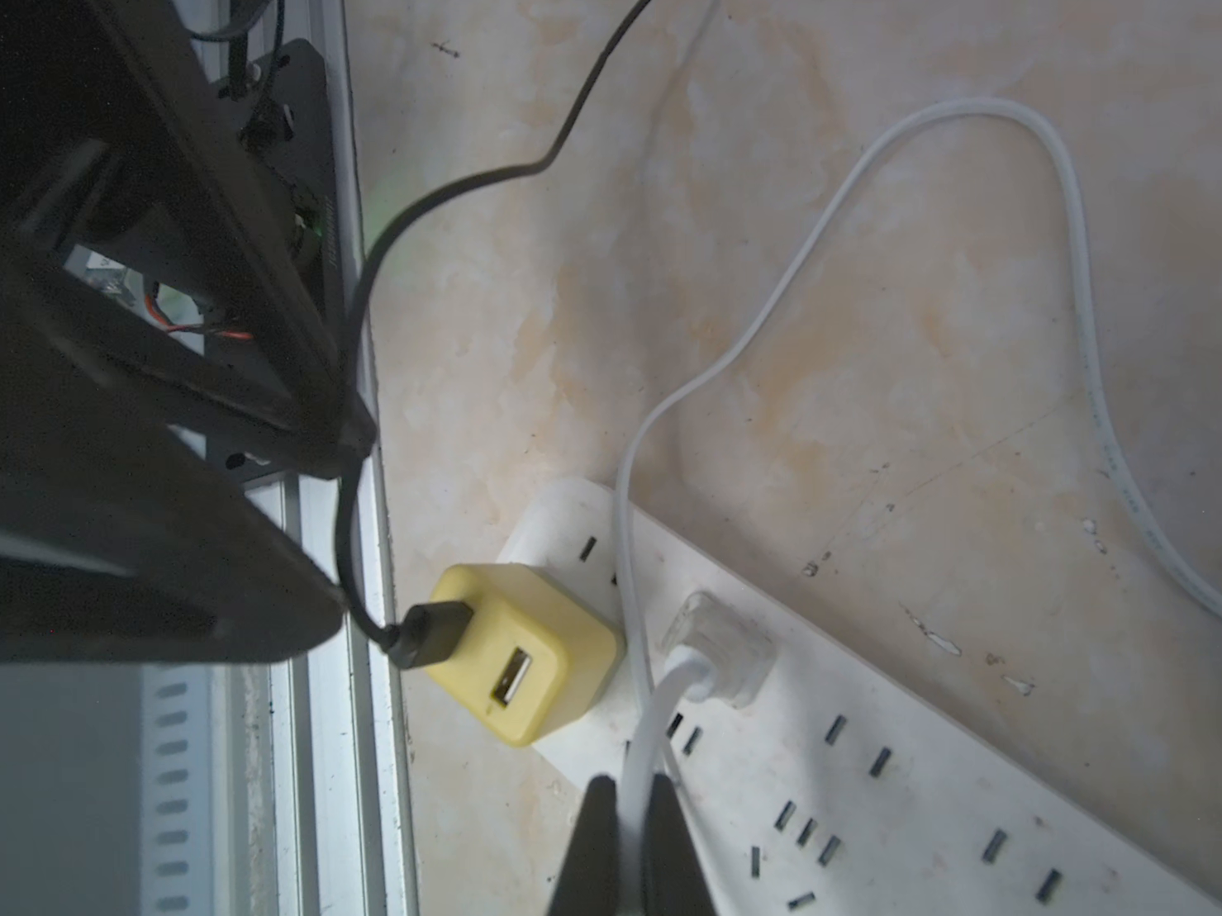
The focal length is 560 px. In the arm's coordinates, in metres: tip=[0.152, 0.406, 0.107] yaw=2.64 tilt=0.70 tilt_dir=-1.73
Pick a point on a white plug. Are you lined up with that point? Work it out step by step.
White plug: at (720, 645)
Spot straight below the gripper: (693, 705)
Gap right in the picture ≈ 0.008 m
Gap up in the picture ≈ 0.015 m
Picture right, in the arm's axes = (cos(yaw), sin(yaw)) = (cos(2.64), sin(2.64)) = (-0.877, 0.481)
Picture up, in the arm's axes = (-sin(yaw), cos(yaw)) = (-0.481, -0.877)
Move = gap right × picture right + gap up × picture up = 0.008 × (-0.877, 0.481) + 0.015 × (-0.481, -0.877) = (-0.014, -0.009) m
New position = tip + move = (0.152, 0.406) + (-0.014, -0.009) = (0.138, 0.397) m
Distance to move = √((-0.014)² + (-0.009)²) = 0.017 m
Lined up (within 0.02 m)? 0.017 < 0.02, so yes
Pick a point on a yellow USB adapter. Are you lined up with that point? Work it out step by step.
Yellow USB adapter: at (525, 653)
Spot straight below the gripper: (693, 705)
Gap right in the picture ≈ -0.034 m
Gap up in the picture ≈ 0.014 m
Picture right, in the arm's axes = (cos(yaw), sin(yaw)) = (cos(2.64), sin(2.64)) = (-0.877, 0.481)
Picture up, in the arm's axes = (-sin(yaw), cos(yaw)) = (-0.481, -0.877)
Move = gap right × picture right + gap up × picture up = -0.034 × (-0.877, 0.481) + 0.014 × (-0.481, -0.877) = (0.023, -0.029) m
New position = tip + move = (0.152, 0.406) + (0.023, -0.029) = (0.175, 0.377) m
Distance to move = √(0.023² + (-0.029)²) = 0.037 m
Lined up (within 0.02 m)? 0.037 ≥ 0.02, so no
